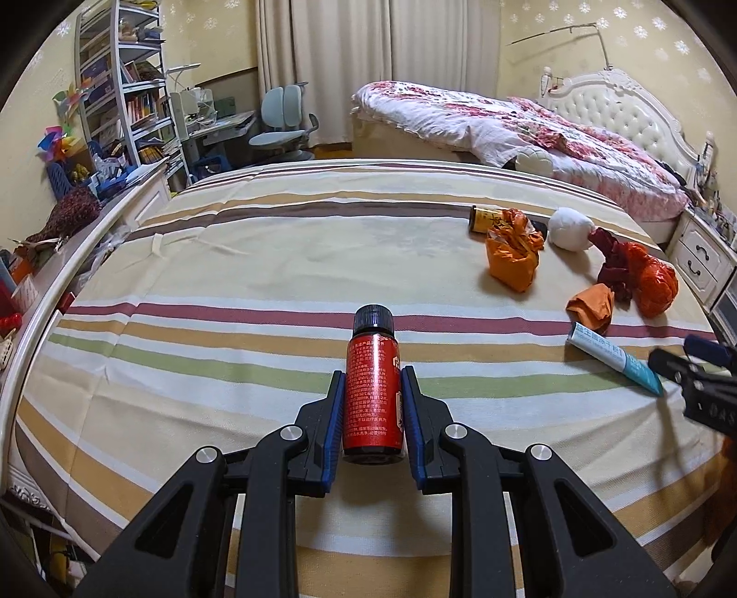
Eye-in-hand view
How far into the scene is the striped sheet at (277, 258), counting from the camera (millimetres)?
It's about 208 millimetres away.
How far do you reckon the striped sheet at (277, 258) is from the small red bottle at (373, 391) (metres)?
approx 0.149 metres
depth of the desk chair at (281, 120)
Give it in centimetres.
The depth is 186.1 centimetres.
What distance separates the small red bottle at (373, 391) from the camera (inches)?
Roughly 3.9 inches.
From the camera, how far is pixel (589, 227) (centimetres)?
Approximately 17.7 centimetres.
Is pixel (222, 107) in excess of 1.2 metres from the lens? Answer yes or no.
yes
